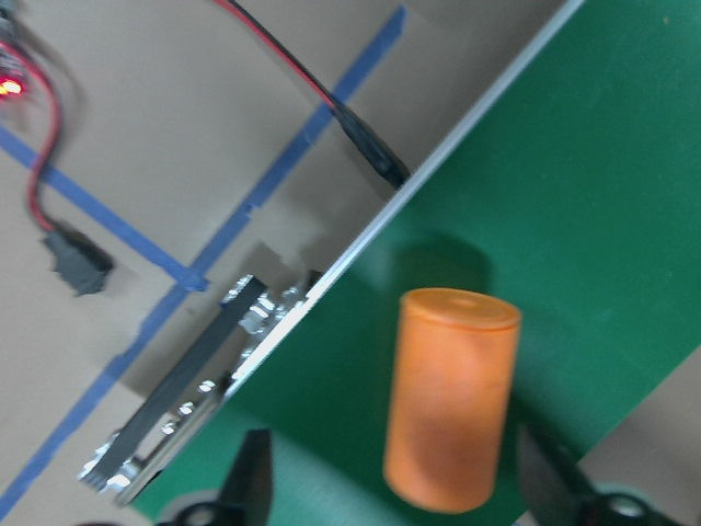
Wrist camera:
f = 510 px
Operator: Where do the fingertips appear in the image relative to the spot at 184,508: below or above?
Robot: In the image, the fingertips are above the spot at 184,508.
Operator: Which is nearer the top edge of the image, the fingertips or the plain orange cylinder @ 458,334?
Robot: The plain orange cylinder @ 458,334 is closer to the top edge than the fingertips.
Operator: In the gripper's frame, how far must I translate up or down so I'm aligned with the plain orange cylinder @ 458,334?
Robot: You'd move 29 mm up.
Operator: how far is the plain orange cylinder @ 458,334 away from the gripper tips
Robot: 49 mm away.
